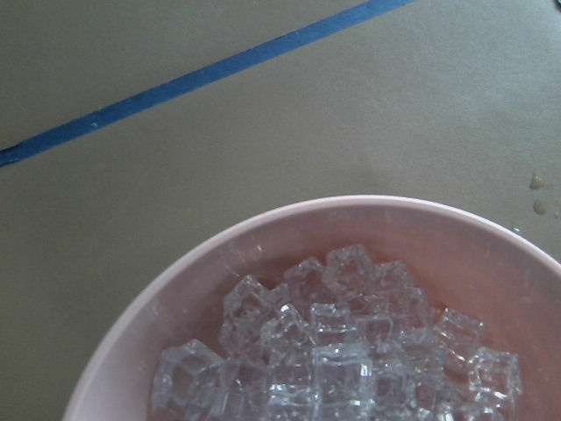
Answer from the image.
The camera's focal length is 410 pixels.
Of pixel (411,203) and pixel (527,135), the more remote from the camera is pixel (527,135).
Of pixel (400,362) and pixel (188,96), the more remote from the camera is pixel (188,96).
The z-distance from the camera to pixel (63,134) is 23.2 cm.
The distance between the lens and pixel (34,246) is 22.6 cm.
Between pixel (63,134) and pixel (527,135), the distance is 27.3 cm.
